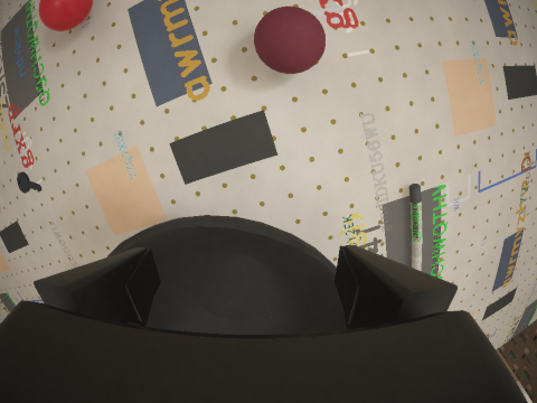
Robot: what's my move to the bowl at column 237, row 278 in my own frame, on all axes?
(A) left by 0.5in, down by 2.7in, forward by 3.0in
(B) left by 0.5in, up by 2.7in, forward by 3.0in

(A) left by 0.5in, down by 2.7in, forward by 3.0in

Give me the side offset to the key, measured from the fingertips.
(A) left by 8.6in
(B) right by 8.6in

(A) left by 8.6in

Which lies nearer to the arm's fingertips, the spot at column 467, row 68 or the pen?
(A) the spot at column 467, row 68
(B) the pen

(B) the pen

